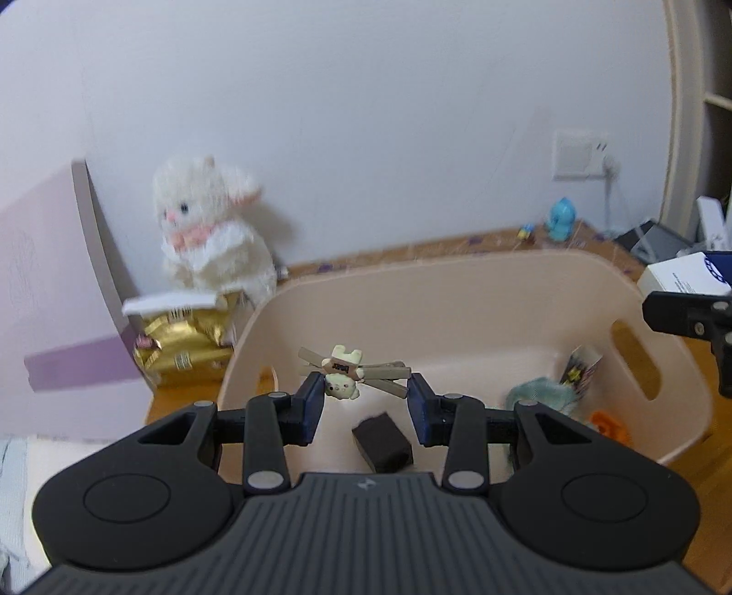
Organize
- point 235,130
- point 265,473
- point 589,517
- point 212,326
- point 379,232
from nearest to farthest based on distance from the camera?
point 589,517
point 265,473
point 212,326
point 235,130
point 379,232

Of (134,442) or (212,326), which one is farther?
(212,326)

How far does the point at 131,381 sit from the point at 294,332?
0.420 metres

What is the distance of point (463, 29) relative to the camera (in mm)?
368

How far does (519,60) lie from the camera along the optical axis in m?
0.399

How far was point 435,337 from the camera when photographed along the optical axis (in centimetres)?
30.8

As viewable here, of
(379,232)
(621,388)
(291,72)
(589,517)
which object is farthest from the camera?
(379,232)

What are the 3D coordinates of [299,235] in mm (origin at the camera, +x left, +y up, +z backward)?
(104, 99, -522)

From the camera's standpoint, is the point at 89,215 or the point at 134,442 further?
the point at 89,215

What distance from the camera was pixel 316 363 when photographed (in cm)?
16.2

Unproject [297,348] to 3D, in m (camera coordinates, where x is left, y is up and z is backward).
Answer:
(0.061, -0.044, -0.293)

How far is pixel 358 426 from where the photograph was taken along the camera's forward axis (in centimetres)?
25.3

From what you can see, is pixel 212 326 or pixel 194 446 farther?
pixel 212 326

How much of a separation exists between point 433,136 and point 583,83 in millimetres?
315

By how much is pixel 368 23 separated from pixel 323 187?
25.8cm

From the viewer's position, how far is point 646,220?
23.55 inches

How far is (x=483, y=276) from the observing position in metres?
0.275

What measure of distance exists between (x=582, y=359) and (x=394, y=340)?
0.169 metres

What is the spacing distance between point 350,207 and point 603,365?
0.404 metres

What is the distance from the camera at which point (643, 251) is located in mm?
493

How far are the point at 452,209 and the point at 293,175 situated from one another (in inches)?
10.09

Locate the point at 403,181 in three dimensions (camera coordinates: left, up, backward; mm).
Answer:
(-55, 178, -496)

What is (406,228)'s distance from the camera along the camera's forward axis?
0.541 metres
